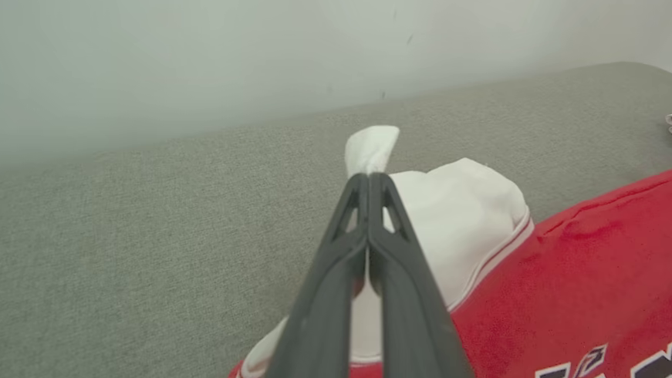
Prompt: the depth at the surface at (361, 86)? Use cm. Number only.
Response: 53.0

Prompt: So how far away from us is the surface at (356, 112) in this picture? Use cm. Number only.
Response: 36.0

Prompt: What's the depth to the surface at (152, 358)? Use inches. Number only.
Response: 7.5

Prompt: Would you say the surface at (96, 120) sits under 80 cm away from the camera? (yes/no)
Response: yes

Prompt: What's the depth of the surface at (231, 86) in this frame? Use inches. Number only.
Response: 17.8

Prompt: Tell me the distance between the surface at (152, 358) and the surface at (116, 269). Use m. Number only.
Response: 0.059

